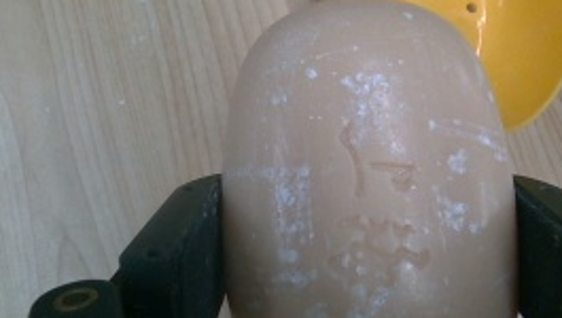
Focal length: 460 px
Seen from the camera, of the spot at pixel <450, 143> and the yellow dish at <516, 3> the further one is the yellow dish at <516, 3>.
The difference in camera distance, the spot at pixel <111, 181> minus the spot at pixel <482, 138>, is 4.7 inches.
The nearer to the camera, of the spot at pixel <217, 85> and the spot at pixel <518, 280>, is the spot at pixel <518, 280>.
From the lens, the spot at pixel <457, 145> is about 2.8 inches away.
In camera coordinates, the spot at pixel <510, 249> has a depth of 2.9 inches.
